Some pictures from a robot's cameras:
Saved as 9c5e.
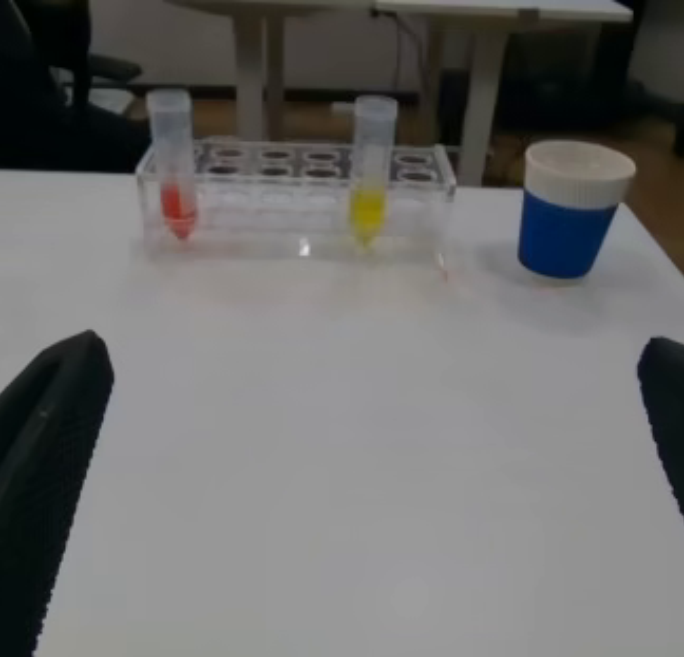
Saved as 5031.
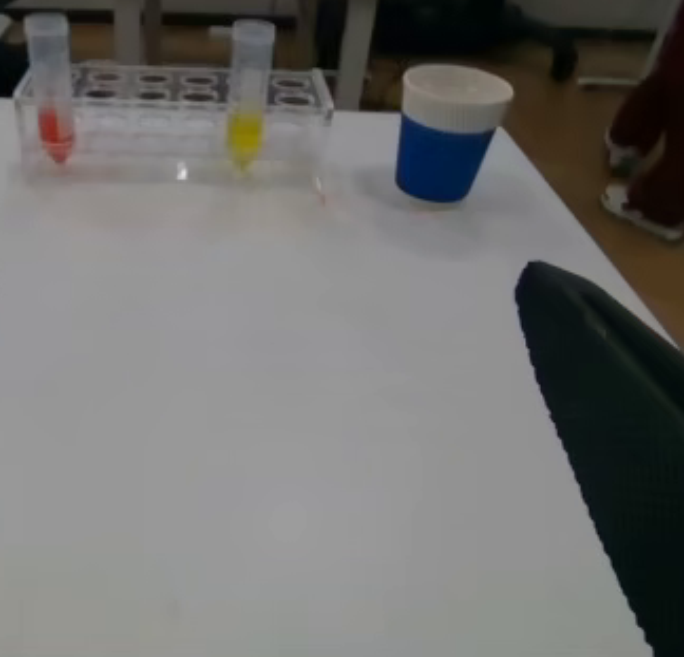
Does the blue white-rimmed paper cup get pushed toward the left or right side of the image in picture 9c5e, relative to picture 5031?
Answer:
right
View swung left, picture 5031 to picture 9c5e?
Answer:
yes
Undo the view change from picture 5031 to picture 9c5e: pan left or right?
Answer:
right
